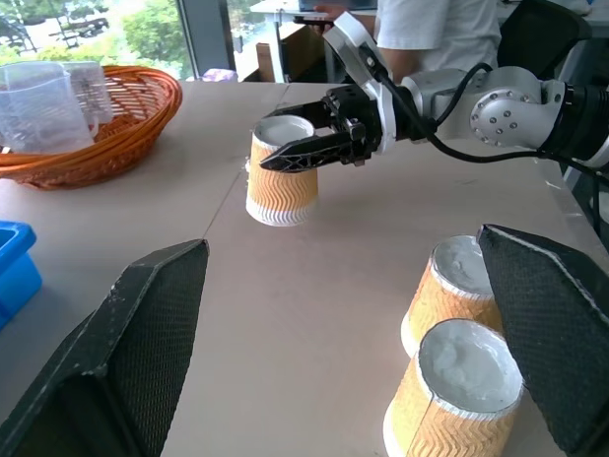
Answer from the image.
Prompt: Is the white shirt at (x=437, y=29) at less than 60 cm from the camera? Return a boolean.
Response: false

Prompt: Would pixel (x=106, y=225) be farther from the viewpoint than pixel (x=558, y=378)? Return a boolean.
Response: true

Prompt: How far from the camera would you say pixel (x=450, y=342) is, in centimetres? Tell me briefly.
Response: 19.9 cm.

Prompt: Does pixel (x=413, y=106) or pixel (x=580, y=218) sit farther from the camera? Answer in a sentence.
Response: Pixel (x=580, y=218) is further away.

